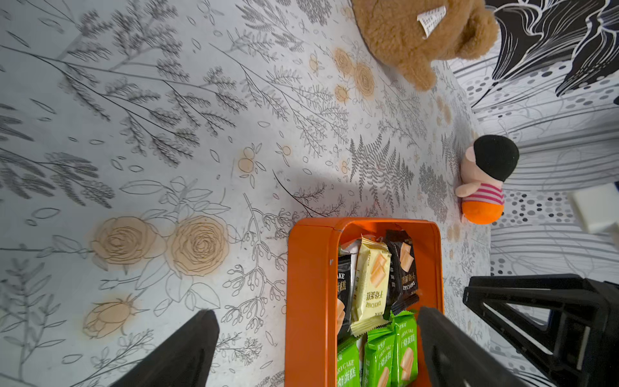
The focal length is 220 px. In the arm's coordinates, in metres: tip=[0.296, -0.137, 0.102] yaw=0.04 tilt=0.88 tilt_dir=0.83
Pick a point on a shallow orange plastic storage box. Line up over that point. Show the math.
Shallow orange plastic storage box: at (317, 235)
Spot straight below the gripper: (232, 276)
Error right in the picture ~ 0.050 m
Error up in the picture ~ 0.028 m
Picture right, in the arm's axes = (cos(yaw), sin(yaw)) = (cos(0.04), sin(0.04)) = (0.999, 0.040)
Picture up, in the arm's axes = (-sin(yaw), cos(yaw)) = (-0.040, 0.999)
Move = error right * picture right + error up * picture up = 0.050 * (0.999, 0.040) + 0.028 * (-0.040, 0.999) = (0.049, 0.030) m
Goal = tip + move = (0.296, -0.137) + (0.049, 0.030) = (0.345, -0.107) m
Distance to move = sqrt(0.049**2 + 0.030**2) = 0.057 m
Already lined up (within 0.02 m)? 0.057 >= 0.02, so no
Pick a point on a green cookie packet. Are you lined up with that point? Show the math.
Green cookie packet: at (347, 347)
Spot straight below the gripper: (232, 276)
Error right in the picture ~ 0.094 m
Error up in the picture ~ -0.067 m
Picture right, in the arm's axes = (cos(yaw), sin(yaw)) = (cos(0.04), sin(0.04)) = (0.999, 0.040)
Picture up, in the arm's axes = (-sin(yaw), cos(yaw)) = (-0.040, 0.999)
Move = error right * picture right + error up * picture up = 0.094 * (0.999, 0.040) + (-0.067) * (-0.040, 0.999) = (0.097, -0.063) m
Goal = tip + move = (0.296, -0.137) + (0.097, -0.063) = (0.393, -0.200) m
Distance to move = sqrt(0.097**2 + (-0.063)**2) = 0.116 m
Lined up (within 0.02 m)? 0.116 >= 0.02, so no
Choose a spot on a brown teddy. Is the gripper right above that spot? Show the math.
Brown teddy: at (396, 22)
Spot straight below the gripper: (232, 276)
Error right in the picture ~ 0.154 m
Error up in the picture ~ 0.251 m
Picture right, in the arm's axes = (cos(yaw), sin(yaw)) = (cos(0.04), sin(0.04)) = (0.999, 0.040)
Picture up, in the arm's axes = (-sin(yaw), cos(yaw)) = (-0.040, 0.999)
Move = error right * picture right + error up * picture up = 0.154 * (0.999, 0.040) + 0.251 * (-0.040, 0.999) = (0.144, 0.257) m
Goal = tip + move = (0.296, -0.137) + (0.144, 0.257) = (0.440, 0.120) m
Distance to move = sqrt(0.144**2 + 0.257**2) = 0.295 m
Lined up (within 0.02 m)? 0.295 >= 0.02, so no
